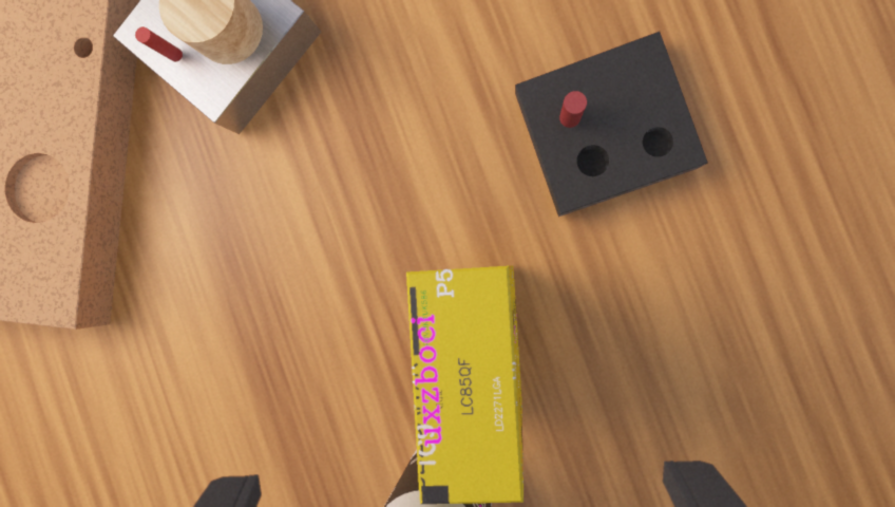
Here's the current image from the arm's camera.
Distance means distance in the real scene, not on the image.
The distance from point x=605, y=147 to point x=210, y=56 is 19.7 cm.
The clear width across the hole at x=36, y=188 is 3.7 cm.
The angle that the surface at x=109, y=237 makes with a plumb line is 0°.
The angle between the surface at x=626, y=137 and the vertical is 90°.
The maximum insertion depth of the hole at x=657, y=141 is 1.1 cm.
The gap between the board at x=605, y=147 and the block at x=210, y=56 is 11.1 cm.
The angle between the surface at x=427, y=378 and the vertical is 90°.
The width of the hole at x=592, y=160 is 1.6 cm.
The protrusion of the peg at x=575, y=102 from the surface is 3.0 cm.
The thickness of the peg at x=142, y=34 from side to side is 0.8 cm.
